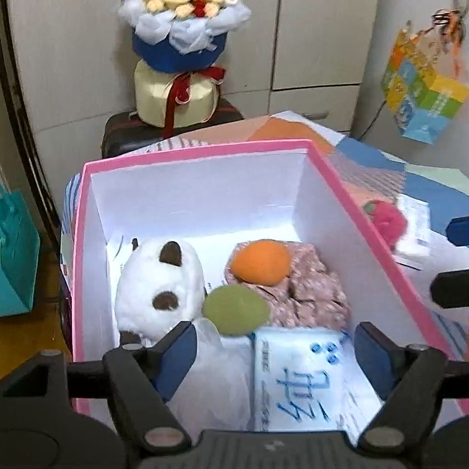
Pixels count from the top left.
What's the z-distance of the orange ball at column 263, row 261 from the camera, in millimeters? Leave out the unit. 304
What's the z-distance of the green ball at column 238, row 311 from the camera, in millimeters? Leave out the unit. 280
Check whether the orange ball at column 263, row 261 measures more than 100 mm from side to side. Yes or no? No
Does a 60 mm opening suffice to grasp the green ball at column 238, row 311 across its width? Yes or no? Yes
